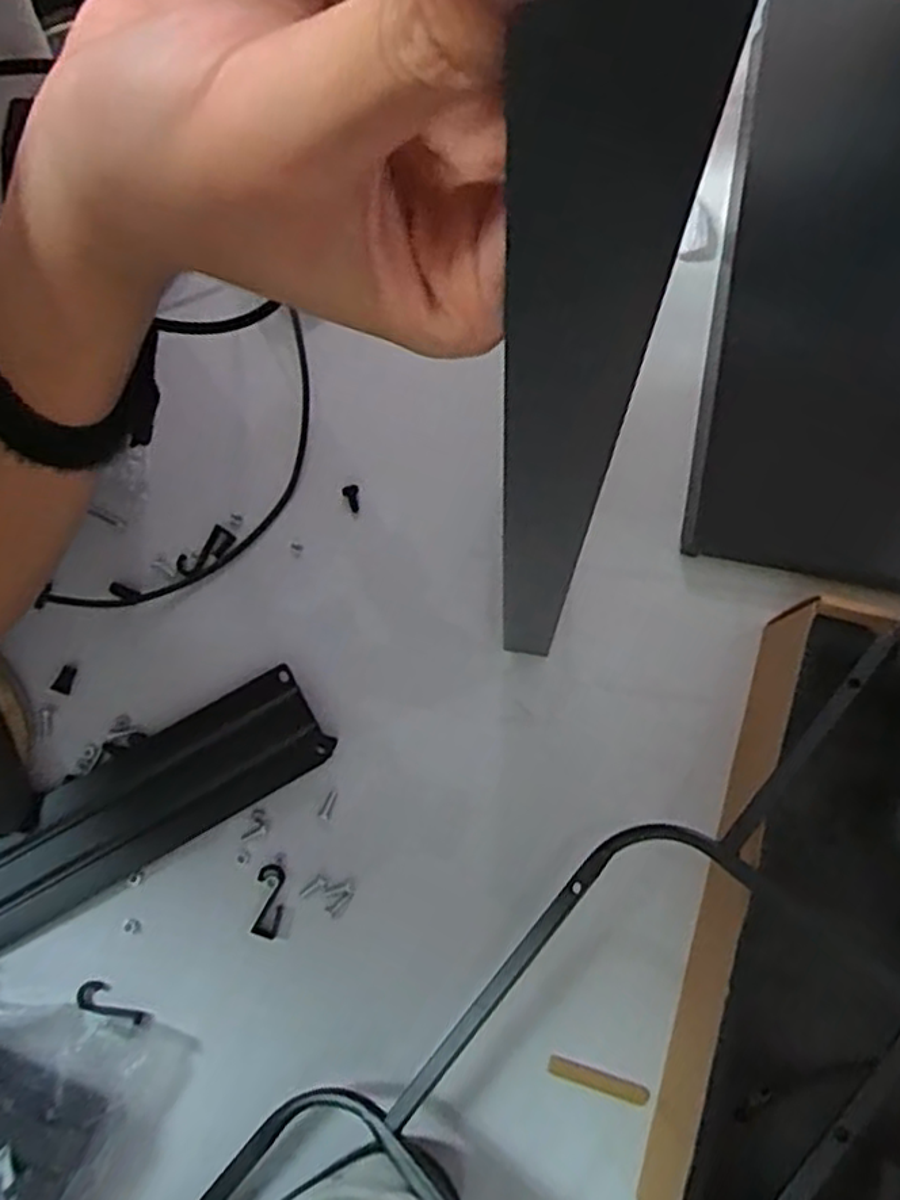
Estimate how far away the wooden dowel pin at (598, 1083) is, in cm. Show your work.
Edge pixels: (548, 1063), (649, 1098)
True span ≈ 6.3 cm
Span in the image = sqrt((649 - 548)^2 + (1098 - 1063)^2) = 107 px
Focal length ≈ 830 px
Depth = focal length * true span / span in the image = 830 * 6.3 / 107 = 48.9 cm
